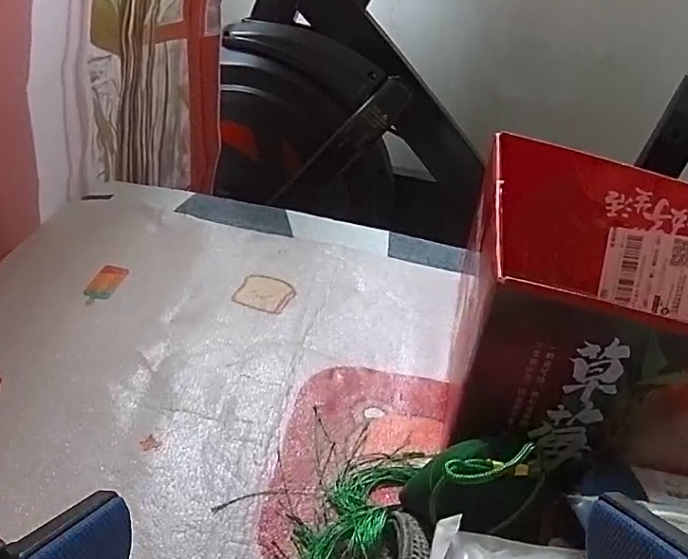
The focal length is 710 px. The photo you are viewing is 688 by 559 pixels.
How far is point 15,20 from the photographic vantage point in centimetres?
44.9

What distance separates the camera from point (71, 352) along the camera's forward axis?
1.412 feet

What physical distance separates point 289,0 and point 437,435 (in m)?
0.72

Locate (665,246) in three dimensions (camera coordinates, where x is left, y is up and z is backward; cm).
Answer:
(-25.3, 2.9, -52.1)

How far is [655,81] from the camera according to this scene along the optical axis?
3.782 feet

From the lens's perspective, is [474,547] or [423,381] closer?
[474,547]

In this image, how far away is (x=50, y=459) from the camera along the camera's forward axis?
1.157 feet

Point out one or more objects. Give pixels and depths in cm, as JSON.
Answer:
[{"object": "dark green pouch", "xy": [483, 489], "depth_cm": 31.2}, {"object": "exercise bike", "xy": [369, 71], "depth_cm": 95.9}, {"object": "green tassel", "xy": [341, 546], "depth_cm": 33.0}]

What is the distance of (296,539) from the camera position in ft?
1.11

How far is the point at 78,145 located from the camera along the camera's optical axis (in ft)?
1.96

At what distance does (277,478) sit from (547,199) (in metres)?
0.30

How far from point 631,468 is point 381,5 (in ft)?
3.37

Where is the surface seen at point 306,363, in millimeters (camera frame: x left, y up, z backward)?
(24, -55, -460)

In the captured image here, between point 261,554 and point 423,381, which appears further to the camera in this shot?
point 423,381

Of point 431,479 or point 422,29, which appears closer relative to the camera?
point 431,479

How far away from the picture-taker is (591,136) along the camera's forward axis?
1.23m

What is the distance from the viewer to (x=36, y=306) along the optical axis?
46.4 centimetres

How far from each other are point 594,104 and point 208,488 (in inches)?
42.42
